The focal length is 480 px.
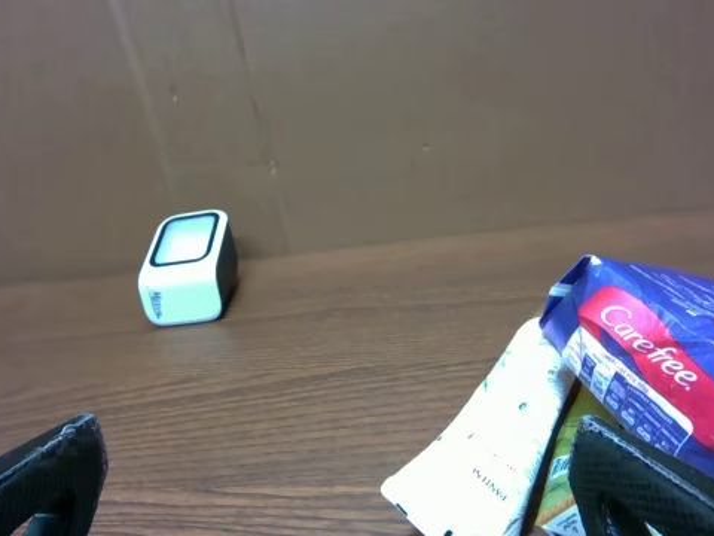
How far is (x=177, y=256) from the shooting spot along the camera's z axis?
52.2 centimetres

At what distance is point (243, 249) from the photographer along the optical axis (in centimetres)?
66.1

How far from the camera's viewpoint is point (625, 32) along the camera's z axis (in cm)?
50.8

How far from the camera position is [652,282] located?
0.813 feet

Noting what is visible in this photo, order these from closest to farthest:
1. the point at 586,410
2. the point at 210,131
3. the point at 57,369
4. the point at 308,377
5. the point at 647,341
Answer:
1. the point at 647,341
2. the point at 586,410
3. the point at 308,377
4. the point at 57,369
5. the point at 210,131

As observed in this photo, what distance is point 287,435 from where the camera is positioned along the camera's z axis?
35.3 centimetres

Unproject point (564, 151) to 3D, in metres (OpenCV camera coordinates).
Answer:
(0.239, -0.135, 0.564)

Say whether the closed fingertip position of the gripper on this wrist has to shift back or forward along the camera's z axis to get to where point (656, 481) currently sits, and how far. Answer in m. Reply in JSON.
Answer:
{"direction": "back", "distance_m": 0.023}

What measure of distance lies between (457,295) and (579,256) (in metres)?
0.145

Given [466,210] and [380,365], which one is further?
[466,210]

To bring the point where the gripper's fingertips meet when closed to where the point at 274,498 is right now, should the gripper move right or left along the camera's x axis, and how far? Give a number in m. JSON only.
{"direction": "left", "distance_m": 0.048}

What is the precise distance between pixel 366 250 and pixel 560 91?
11.21 inches

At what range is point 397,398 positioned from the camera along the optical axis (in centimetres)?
37.1

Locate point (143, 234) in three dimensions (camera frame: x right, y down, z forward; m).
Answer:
(-0.302, -0.047, 0.667)

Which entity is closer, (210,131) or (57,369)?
(57,369)

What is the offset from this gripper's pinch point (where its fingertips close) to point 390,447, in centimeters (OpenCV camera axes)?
(2.7, 8.7, 23.4)

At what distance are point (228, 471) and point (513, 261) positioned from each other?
1.188ft

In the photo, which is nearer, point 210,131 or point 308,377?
point 308,377

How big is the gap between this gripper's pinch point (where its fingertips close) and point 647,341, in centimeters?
18.6

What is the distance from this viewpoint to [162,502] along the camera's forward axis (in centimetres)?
31.4

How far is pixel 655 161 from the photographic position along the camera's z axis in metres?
0.559

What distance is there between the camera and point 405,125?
0.570 m

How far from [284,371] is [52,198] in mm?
476

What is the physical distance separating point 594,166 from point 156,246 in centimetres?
51.3

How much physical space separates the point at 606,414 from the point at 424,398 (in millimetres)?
133

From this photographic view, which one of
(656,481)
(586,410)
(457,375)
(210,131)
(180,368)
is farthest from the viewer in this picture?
(210,131)

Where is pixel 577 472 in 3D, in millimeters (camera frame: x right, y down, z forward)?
(42, 39, 94)
